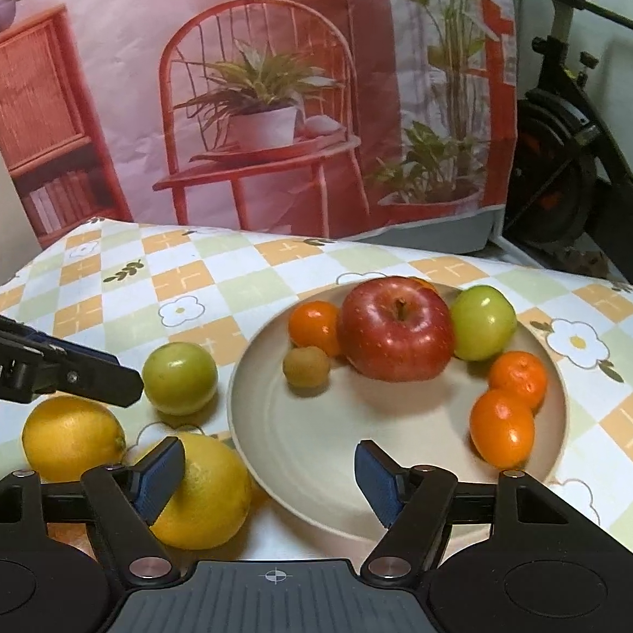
Query: Not the length, the width: how wide is the red apple?
[A] 0.287 metres
[B] 0.136 metres
[C] 0.065 metres
Result: [C]
Query: Find the depth of the green fruit located at (179, 374).
[A] 0.787 metres
[B] 0.238 metres
[C] 0.433 metres
Result: [B]
Query: How far back from the lens is the red apple?
[A] 0.209 metres
[B] 0.105 metres
[C] 0.413 metres
Result: [A]
Query: Find the distance between the beige plate and the camera.
[A] 0.226 metres
[B] 0.327 metres
Result: [A]
